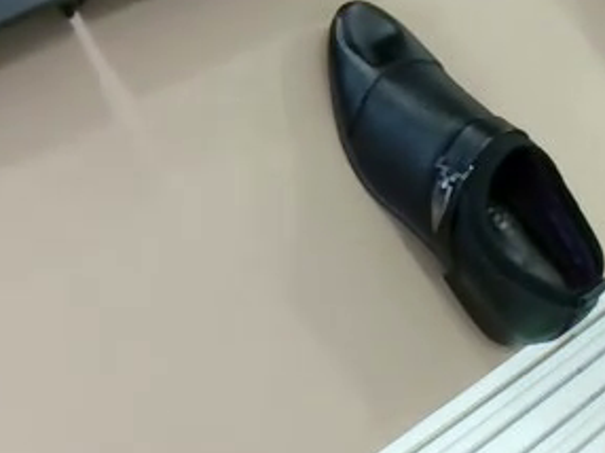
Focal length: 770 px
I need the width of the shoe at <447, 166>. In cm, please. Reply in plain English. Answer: From the image, the width of the shoe at <447, 166> is estimated at 9.5 centimeters.
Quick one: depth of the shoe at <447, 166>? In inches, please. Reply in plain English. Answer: The shoe at <447, 166> is at a depth of 18.6 inches.
